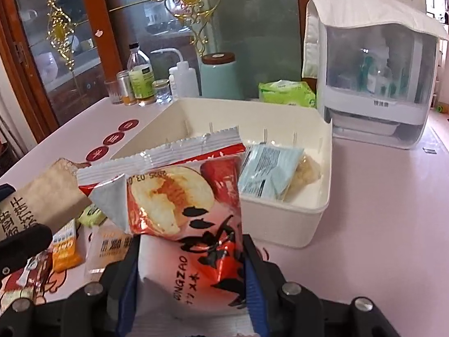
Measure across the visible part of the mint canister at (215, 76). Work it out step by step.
Actual span ≈ 9.2 cm
Opposite edges: (200, 77), (237, 75)
Span in the image = √((237 − 200)² + (77 − 75)²) = 37 px
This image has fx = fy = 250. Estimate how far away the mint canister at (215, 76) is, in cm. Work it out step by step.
Depth = focal length × actual span / span in the image = 250 × 9.2 / 37 = 62.2 cm
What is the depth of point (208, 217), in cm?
9.8
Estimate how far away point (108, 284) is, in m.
0.079
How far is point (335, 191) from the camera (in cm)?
35.6
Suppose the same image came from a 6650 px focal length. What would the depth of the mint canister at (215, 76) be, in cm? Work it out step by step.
Depth = focal length × actual span / span in the image = 6650 × 9.2 / 37 = 1653.5 cm
